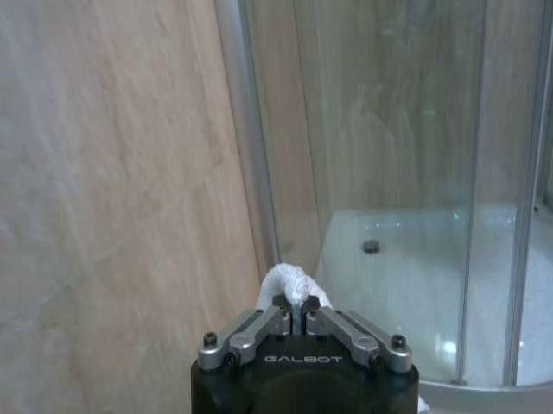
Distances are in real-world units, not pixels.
What is the Euclidean distance between pixel (165, 297) and pixel (358, 147)? No need to be exact.
Answer: Roughly 13 inches.
Would pixel (358, 147) be farther from the viewpoint than pixel (165, 297)?
Answer: Yep.
Could you check if pixel (31, 192) is closer to the camera than 3.7 inches?
Answer: Nope.
what depth is pixel (372, 46) at
No need to be exact.
Answer: Roughly 16 inches.
